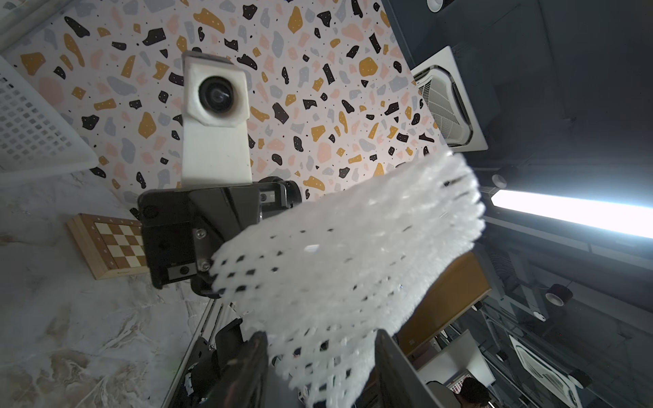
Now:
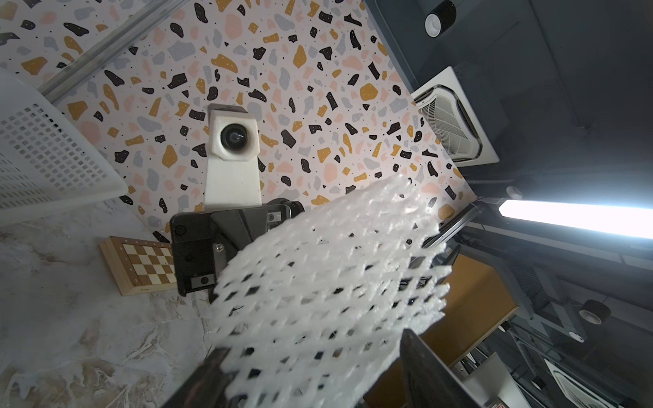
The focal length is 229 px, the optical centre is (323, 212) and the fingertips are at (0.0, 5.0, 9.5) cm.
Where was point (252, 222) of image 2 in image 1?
[240, 203]
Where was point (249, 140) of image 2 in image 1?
[236, 100]
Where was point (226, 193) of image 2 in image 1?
[208, 167]
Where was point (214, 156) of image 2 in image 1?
[191, 119]
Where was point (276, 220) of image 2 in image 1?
[269, 200]
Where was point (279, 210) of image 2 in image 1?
[272, 189]
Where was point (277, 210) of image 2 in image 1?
[270, 190]
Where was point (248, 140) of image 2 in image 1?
[235, 100]
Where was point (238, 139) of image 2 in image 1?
[221, 98]
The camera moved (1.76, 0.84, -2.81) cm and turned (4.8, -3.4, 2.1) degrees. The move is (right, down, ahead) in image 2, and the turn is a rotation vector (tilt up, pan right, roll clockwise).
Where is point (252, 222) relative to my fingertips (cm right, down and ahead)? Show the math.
Same point in image 1: (240, 203)
Lens distortion: small
Without the rotation = (240, 203) rotated by (-4.8, 3.4, -2.1) degrees = (255, 225)
Disparity in x = 255 - 252 = 3 px, too small to triangulate
Depth by eye ~ 18.3 cm
Right of the camera = (x - centre x) * depth / focal length = (252 - 323) * 18.3 / 229 = -5.7 cm
Down from the camera = (y - centre y) * depth / focal length = (222 - 212) * 18.3 / 229 = 0.8 cm
From the fingertips = (right, down, depth) - fingertips = (-5.7, 0.8, 18.3) - (0.0, 5.0, 9.5) = (-5.7, -4.2, 8.8) cm
If I closed now, would that point be between the fingertips? no
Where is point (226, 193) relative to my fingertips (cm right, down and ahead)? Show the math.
Same point in image 1: (208, 167)
Lens distortion: small
Without the rotation = (208, 167) rotated by (-4.8, 3.4, -2.1) degrees = (225, 191)
Disparity in y = 191 - 193 = -2 px, too small to triangulate
Depth by eye ~ 19.3 cm
Right of the camera = (x - centre x) * depth / focal length = (226 - 323) * 19.3 / 229 = -8.2 cm
Down from the camera = (y - centre y) * depth / focal length = (193 - 212) * 19.3 / 229 = -1.6 cm
From the fingertips = (right, down, depth) - fingertips = (-8.2, -1.6, 19.3) - (0.0, 5.0, 9.5) = (-8.2, -6.6, 9.8) cm
If I closed now, would that point be between the fingertips? no
